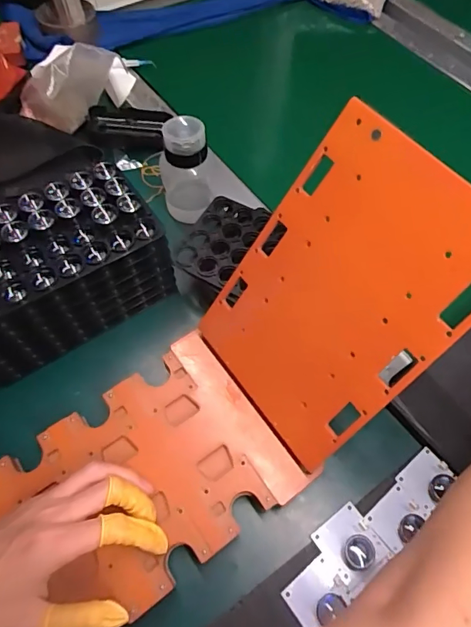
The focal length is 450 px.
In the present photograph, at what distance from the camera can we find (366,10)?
73.2 cm

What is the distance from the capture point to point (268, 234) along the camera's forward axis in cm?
35.7

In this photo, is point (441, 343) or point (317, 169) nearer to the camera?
point (441, 343)

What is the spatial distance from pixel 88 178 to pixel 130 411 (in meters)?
0.21

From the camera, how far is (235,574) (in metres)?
0.37

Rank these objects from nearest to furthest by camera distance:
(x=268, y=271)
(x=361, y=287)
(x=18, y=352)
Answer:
(x=361, y=287), (x=268, y=271), (x=18, y=352)

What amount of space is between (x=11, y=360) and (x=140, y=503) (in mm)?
183

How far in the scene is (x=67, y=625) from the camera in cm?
30.1

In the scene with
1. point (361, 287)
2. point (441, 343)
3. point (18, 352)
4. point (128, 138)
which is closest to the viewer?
point (441, 343)

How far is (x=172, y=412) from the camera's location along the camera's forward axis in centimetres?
39.9

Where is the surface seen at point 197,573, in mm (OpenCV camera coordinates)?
(-30, 208, 373)

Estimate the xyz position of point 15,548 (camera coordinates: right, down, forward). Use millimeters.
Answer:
(-141, 151, 305)

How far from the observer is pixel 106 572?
0.34 m

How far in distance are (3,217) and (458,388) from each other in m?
0.44

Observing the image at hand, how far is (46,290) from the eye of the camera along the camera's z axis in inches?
14.75

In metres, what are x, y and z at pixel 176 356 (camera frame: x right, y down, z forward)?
(-0.053, 0.038, 0.419)

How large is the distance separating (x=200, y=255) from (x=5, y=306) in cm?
17.9

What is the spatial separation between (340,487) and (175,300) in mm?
245

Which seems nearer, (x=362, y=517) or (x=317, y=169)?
(x=317, y=169)

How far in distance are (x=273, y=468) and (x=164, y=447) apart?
0.306 ft

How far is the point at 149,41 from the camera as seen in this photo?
70.7cm

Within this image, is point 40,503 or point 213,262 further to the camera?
point 213,262

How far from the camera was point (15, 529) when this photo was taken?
31.7 cm
